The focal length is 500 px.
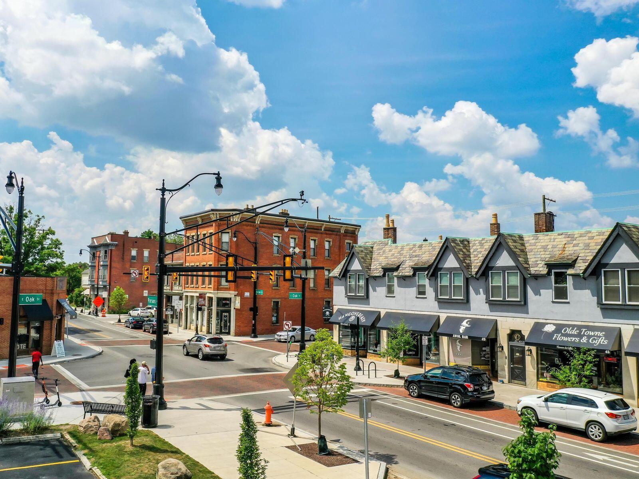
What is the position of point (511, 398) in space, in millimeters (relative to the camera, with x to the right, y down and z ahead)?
(9190, 7642, 23886)

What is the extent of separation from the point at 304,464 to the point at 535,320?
17993mm

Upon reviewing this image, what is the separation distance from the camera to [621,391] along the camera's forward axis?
2317 centimetres

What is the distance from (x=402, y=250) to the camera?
3665 cm

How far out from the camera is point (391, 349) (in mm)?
30232

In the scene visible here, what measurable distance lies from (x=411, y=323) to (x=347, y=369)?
17.2 ft

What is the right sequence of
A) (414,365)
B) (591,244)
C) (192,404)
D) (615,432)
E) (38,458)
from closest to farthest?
(38,458) < (615,432) < (192,404) < (591,244) < (414,365)

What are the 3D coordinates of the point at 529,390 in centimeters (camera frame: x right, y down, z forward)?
(1099, 789, 2603)

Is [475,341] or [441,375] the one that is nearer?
[441,375]

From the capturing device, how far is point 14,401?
55.2 feet

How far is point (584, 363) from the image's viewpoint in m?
23.6

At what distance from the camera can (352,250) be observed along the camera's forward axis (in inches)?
1553

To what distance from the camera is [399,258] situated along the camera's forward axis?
119 feet

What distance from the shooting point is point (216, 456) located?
1413 cm

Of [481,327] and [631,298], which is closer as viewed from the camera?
[631,298]

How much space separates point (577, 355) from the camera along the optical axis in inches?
908

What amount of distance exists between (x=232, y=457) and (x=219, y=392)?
420 inches

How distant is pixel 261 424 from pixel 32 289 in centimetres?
2538

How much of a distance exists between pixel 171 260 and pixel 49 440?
63585mm

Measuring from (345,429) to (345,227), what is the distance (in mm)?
45784

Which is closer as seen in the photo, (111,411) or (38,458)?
(38,458)

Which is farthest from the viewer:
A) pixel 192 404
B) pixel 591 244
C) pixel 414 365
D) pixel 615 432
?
pixel 414 365

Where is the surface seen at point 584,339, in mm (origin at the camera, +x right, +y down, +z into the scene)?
(12731, 4798, 23948)
